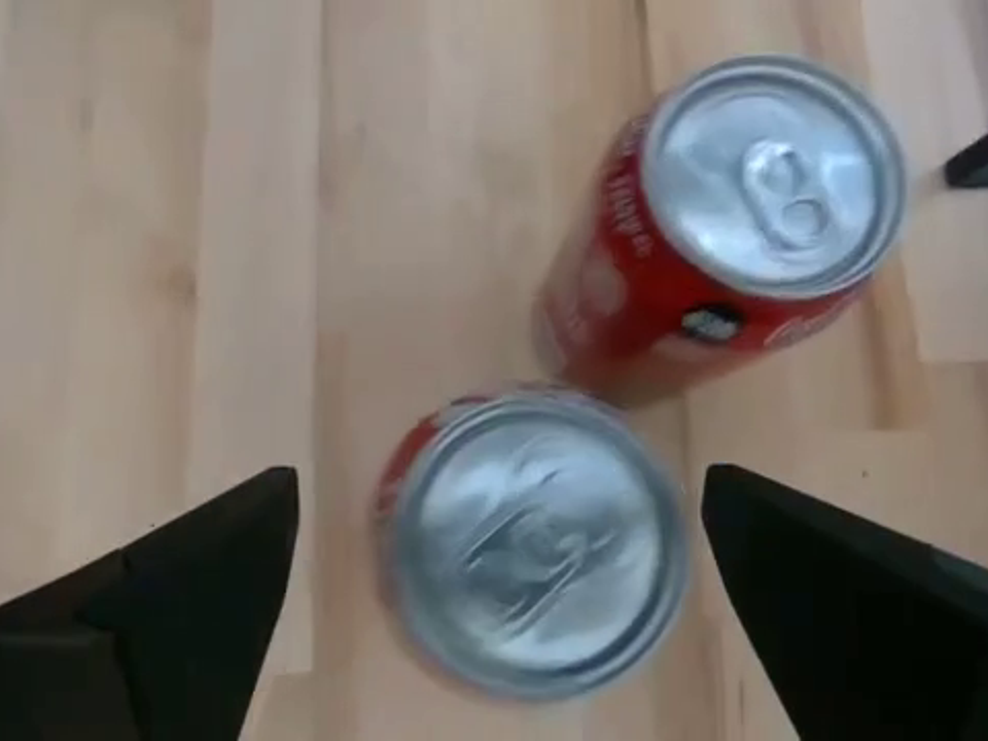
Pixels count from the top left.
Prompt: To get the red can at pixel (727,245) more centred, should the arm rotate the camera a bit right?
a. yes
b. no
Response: a.

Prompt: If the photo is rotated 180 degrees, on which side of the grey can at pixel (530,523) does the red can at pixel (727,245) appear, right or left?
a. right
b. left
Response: b.

